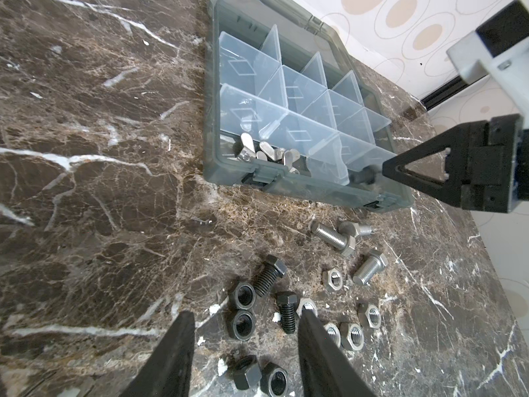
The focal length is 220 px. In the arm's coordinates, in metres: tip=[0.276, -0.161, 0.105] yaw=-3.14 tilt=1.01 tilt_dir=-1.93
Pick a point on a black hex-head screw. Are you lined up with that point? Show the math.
Black hex-head screw: pixel (286, 298)
Going straight down, the gripper lands at: (183, 318)
Offset right in the picture ~ 0.087 m
Offset up in the picture ~ 0.015 m
Picture right, in the arm's axes = (cos(yaw), sin(yaw)) = (cos(-3.14), sin(-3.14)) = (-1.000, -0.002)
Picture up, in the arm's axes = (-sin(yaw), cos(yaw)) = (0.002, -1.000)
Move = offset right * picture right + offset up * picture up = 0.087 * (-1.000, -0.002) + 0.015 * (0.002, -1.000) = (-0.087, -0.015) m
Target = tip + move = (0.276, -0.161) + (-0.087, -0.015) = (0.189, -0.176) m
Distance to move = sqrt((-0.087)**2 + (-0.015)**2) = 0.088 m
Lined up (within 0.02 m)? 0.088 >= 0.02, so no
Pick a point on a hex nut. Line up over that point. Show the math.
Hex nut: pixel (246, 374)
Going straight down, the gripper lands at: (183, 318)
Offset right in the picture ~ 0.044 m
Offset up in the picture ~ -0.034 m
Picture right, in the arm's axes = (cos(yaw), sin(yaw)) = (cos(-3.14), sin(-3.14)) = (-1.000, -0.002)
Picture up, in the arm's axes = (-sin(yaw), cos(yaw)) = (0.002, -1.000)
Move = offset right * picture right + offset up * picture up = 0.044 * (-1.000, -0.002) + (-0.034) * (0.002, -1.000) = (-0.044, 0.034) m
Target = tip + move = (0.276, -0.161) + (-0.044, 0.034) = (0.232, -0.127) m
Distance to move = sqrt((-0.044)**2 + 0.034**2) = 0.056 m
Lined up to begin with (within 0.02 m)? 0.056 >= 0.02, so no
